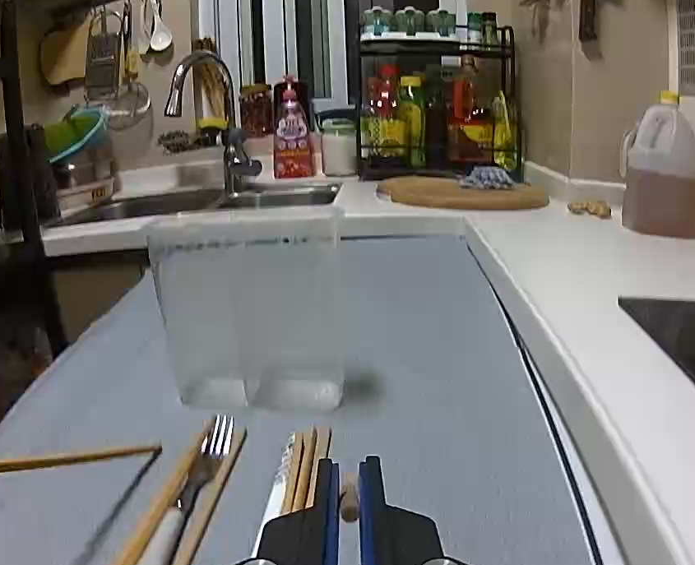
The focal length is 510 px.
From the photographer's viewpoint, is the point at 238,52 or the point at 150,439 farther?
the point at 238,52

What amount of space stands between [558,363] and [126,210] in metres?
1.19

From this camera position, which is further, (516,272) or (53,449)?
(516,272)

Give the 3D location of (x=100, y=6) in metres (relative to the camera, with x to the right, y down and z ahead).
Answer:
(-0.742, -0.876, 1.253)

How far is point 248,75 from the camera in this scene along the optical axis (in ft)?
4.76

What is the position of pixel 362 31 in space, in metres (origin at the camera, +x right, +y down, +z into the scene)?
(0.037, -0.636, 1.162)

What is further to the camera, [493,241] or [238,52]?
[238,52]

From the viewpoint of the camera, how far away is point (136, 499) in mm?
296

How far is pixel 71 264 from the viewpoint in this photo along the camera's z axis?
908 mm

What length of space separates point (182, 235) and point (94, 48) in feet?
4.33

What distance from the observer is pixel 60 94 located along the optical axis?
1348 mm

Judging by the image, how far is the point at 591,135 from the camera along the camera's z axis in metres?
0.86

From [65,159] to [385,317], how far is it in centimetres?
108.1

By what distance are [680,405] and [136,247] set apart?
34.29 inches

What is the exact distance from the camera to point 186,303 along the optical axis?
387 mm

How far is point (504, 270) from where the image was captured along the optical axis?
0.56 metres

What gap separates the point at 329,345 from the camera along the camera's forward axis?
0.39 metres

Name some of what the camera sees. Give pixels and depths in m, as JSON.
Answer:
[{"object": "chopsticks", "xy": [303, 465], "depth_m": 0.324}, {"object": "white countertop", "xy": [595, 308], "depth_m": 0.443}, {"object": "fork", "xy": [212, 452], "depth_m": 0.344}]
